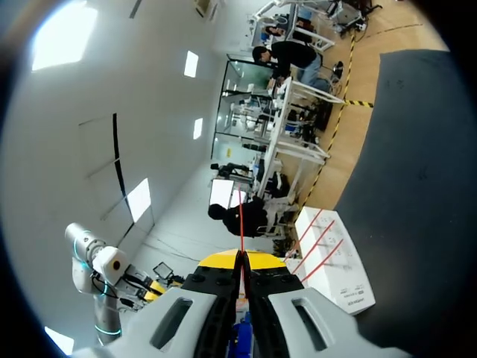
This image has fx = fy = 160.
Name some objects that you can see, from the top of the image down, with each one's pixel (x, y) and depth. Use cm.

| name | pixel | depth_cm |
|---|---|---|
| white workbench | [291, 89] | 136.7 |
| white cardboard box | [343, 279] | 19.6 |

